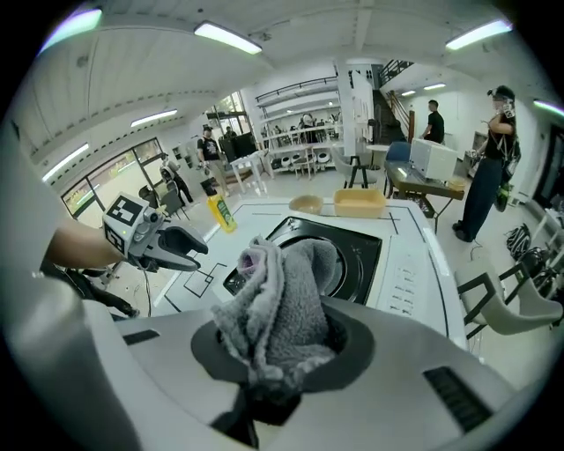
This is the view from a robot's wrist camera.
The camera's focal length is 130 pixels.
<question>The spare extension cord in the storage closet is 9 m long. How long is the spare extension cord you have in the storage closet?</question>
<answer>The spare extension cord is 9 m long.</answer>
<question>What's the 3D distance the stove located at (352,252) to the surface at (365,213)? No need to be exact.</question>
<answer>0.2 metres</answer>
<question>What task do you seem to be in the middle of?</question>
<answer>Wiping a stovetop with a cloth</answer>
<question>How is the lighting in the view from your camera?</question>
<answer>The room is brightly lit by long ceiling lights.</answer>
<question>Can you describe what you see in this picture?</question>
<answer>A grey cloth is held up close over a white table with a black stove, a yellow bottle and two tan containers, while several people stand around a bright white room.</answer>
